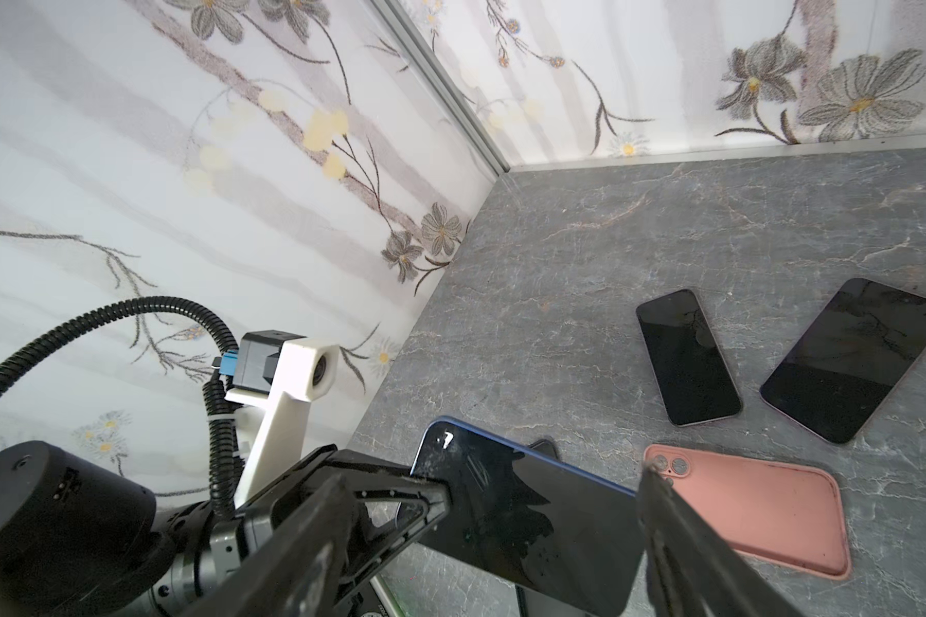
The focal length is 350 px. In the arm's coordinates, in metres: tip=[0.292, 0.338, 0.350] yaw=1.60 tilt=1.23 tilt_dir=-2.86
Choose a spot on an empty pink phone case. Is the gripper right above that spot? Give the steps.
Empty pink phone case: at (754, 513)
Spot straight below the gripper: (709, 565)
Offset right in the image ≈ 0.049 m
Offset up in the image ≈ 0.034 m
Image right, in the arm's axes = (cos(yaw), sin(yaw)) = (cos(1.60), sin(1.60)) = (-0.029, 1.000)
Image up, in the arm's axes = (-sin(yaw), cos(yaw)) = (-1.000, -0.029)
Move = offset right * image right + offset up * image up = 0.049 * (-0.029, 1.000) + 0.034 * (-1.000, -0.029) = (-0.035, 0.048) m
Target = tip + move = (0.292, 0.338) + (-0.035, 0.048) = (0.257, 0.386) m
Distance to move = sqrt((-0.035)^2 + 0.048^2) = 0.059 m
Lined up (within 0.02 m)? 0.059 >= 0.02, so no
